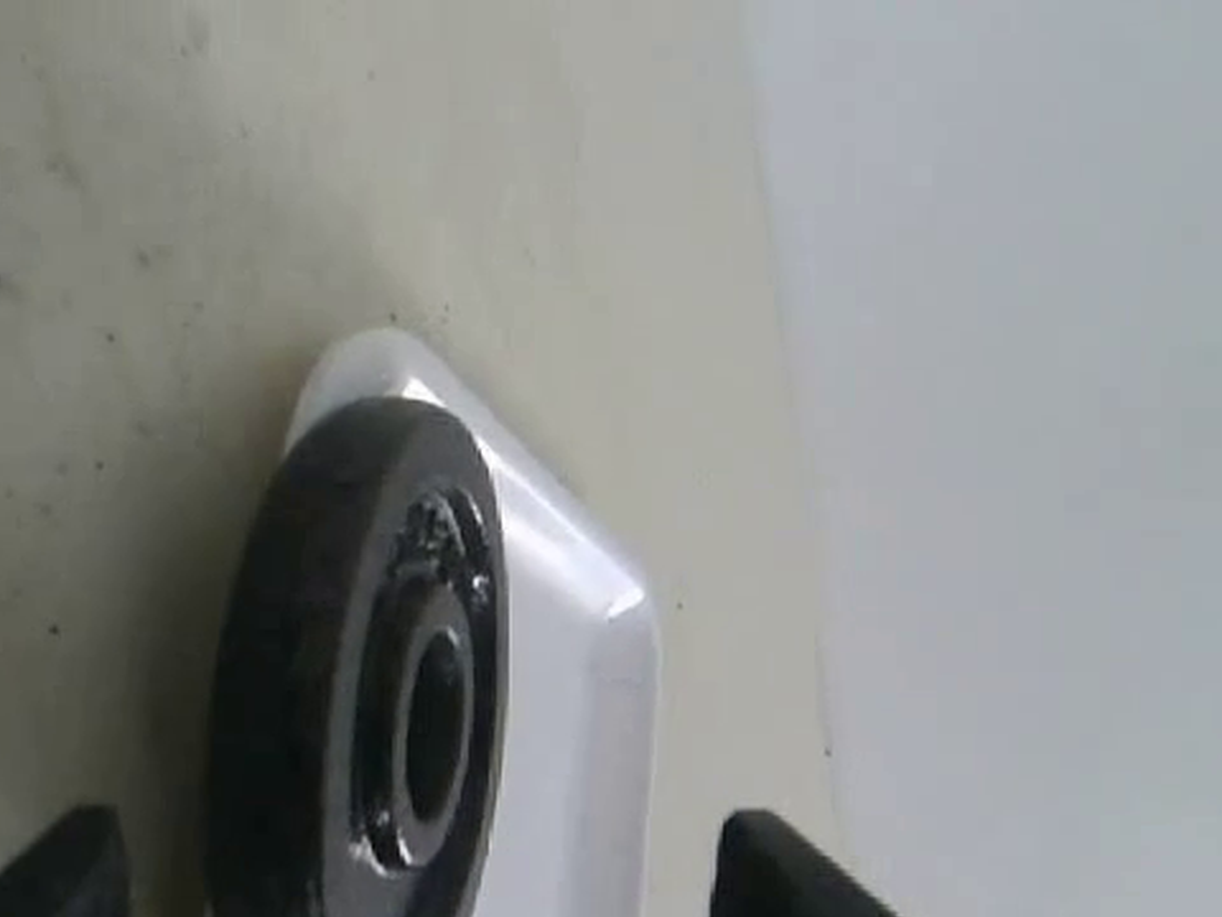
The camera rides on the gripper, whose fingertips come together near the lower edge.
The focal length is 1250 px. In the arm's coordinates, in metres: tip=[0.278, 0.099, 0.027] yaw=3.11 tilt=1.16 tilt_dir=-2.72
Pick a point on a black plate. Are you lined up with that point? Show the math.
Black plate: at (309, 762)
Spot straight below the gripper: (52, 845)
Error right in the image ~ 0.010 m
Error up in the image ~ 0.010 m
Image right, in the arm's axes = (cos(yaw), sin(yaw)) = (cos(3.11), sin(3.11)) = (-1.000, 0.032)
Image up, in the arm's axes = (-sin(yaw), cos(yaw)) = (-0.032, -1.000)
Move = error right * image right + error up * image up = 0.010 * (-1.000, 0.032) + 0.010 * (-0.032, -1.000) = (-0.010, -0.010) m
New position = tip + move = (0.278, 0.099) + (-0.010, -0.010) = (0.268, 0.089) m
Distance to move = sqrt((-0.010)**2 + (-0.010)**2) = 0.014 m
Lined up (within 0.02 m)? 0.014 < 0.02, so yes
